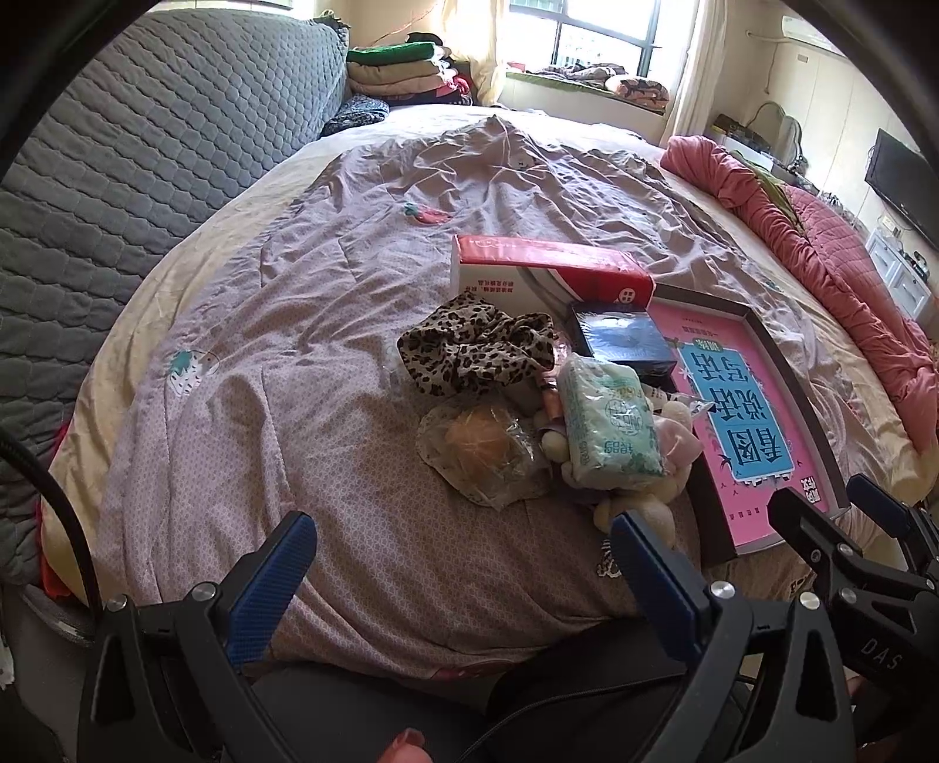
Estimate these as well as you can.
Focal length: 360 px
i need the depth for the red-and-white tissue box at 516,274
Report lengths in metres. 0.269 metres.
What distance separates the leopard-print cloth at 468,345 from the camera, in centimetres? 23.2 centimetres.
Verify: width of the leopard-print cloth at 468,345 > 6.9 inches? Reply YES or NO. NO.
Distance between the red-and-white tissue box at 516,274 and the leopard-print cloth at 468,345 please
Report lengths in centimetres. 8.5 centimetres.
